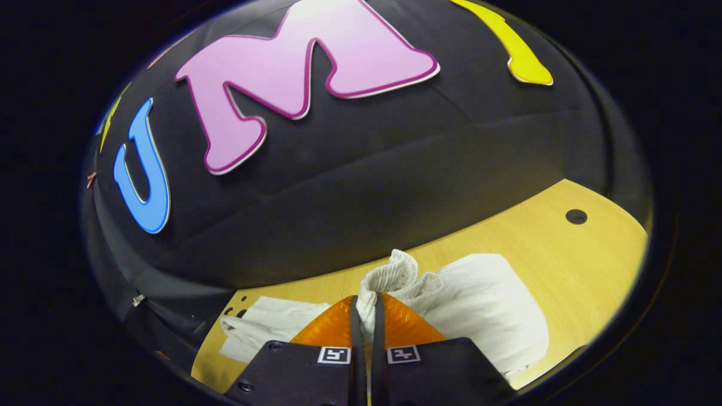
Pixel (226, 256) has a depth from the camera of 40.3 centimeters.
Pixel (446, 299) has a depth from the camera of 18.8 centimeters.
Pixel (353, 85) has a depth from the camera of 21.4 centimeters.
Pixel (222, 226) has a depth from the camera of 34.5 centimeters.
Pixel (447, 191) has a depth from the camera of 32.5 centimeters.
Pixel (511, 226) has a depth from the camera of 32.0 centimeters.
